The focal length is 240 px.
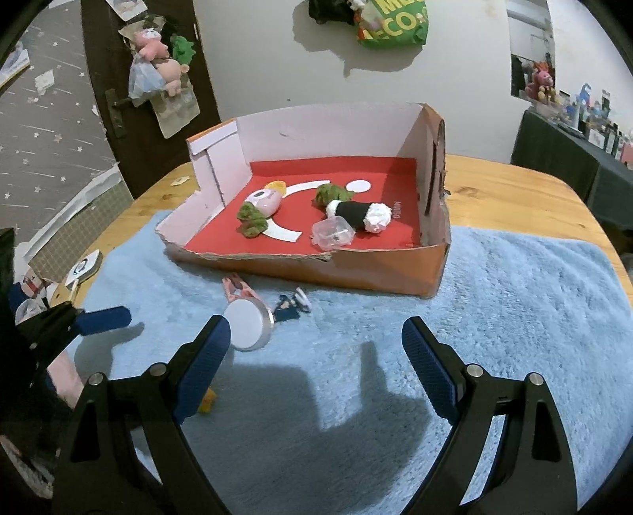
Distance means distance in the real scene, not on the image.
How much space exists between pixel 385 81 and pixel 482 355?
1.274m

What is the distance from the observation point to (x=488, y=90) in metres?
0.768

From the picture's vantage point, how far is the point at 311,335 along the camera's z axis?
0.553ft

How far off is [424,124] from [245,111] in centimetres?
143.8

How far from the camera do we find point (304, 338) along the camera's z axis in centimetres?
16.7

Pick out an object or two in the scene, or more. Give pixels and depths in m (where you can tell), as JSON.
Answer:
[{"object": "clear plastic case", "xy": [332, 234]}, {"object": "black-and-white roll", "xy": [360, 214], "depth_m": 0.229}, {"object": "pink-white toy", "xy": [262, 200], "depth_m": 0.274}, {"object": "doll", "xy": [206, 403]}, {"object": "cardboard box", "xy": [348, 269], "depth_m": 0.166}, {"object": "pink-handled round mirror", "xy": [249, 323]}]

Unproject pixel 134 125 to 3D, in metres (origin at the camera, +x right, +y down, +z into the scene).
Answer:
(-0.893, -0.630, 0.838)

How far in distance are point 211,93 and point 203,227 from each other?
1508 millimetres

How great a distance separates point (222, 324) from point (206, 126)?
162.5 centimetres

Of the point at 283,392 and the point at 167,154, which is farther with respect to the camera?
the point at 167,154

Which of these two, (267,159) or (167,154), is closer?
(267,159)

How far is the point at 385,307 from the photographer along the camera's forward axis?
176 millimetres

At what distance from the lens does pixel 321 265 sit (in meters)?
0.165

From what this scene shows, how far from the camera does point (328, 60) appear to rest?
977 mm

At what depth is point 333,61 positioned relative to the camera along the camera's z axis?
97.2 cm

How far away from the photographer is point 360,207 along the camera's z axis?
0.234 metres

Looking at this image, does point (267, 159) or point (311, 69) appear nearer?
point (267, 159)

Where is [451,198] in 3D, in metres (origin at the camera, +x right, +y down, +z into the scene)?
(0.177, -0.070, 0.276)
